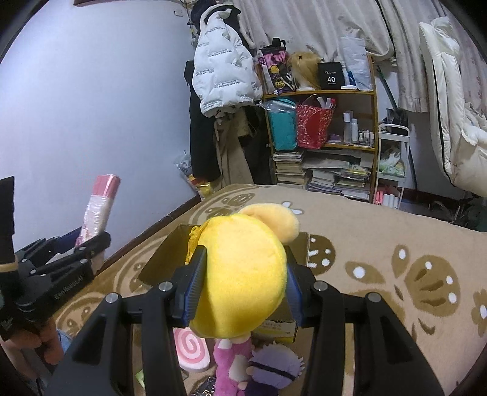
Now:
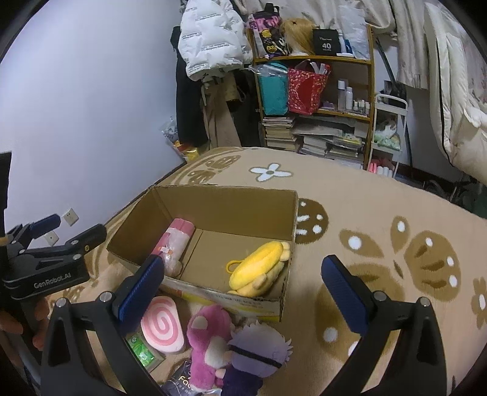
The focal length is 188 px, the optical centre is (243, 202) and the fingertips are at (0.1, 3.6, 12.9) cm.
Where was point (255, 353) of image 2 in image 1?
[272, 367]
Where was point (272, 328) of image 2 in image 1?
[287, 347]
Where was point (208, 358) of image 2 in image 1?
[231, 373]
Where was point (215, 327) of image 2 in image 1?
[238, 346]
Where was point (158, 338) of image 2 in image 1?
[186, 357]
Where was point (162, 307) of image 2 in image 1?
[190, 331]
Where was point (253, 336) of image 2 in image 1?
[270, 353]
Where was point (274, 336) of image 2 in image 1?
[289, 353]
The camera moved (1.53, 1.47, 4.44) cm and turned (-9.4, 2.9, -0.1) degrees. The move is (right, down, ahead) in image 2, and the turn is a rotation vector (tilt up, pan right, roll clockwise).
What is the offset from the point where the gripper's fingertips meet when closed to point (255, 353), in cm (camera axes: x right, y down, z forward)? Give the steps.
In image 1: (272, 367)
Lens distortion: too large to triangulate
Estimated depth ≈ 15.0 cm
Right of the camera ≈ 1.3 cm
Down from the camera ≈ 15.8 cm
From the fingertips = (right, down, depth) − fingertips = (1.3, 15.8, 15.0) − (0.1, 3.6, 12.9) = (1.2, 12.2, 2.1) cm
If I closed now, would that point be between the fingertips? no
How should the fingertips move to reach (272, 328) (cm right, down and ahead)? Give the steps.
In image 1: (287, 347)
Lens distortion: too large to triangulate
Estimated depth ≈ 18.8 cm
Right of the camera ≈ 3.5 cm
Down from the camera ≈ 15.3 cm
From the fingertips = (right, down, depth) − fingertips = (3.5, 15.3, 18.8) − (0.1, 3.6, 12.9) = (3.4, 11.7, 5.9) cm
If I closed now, would that point be between the fingertips? no
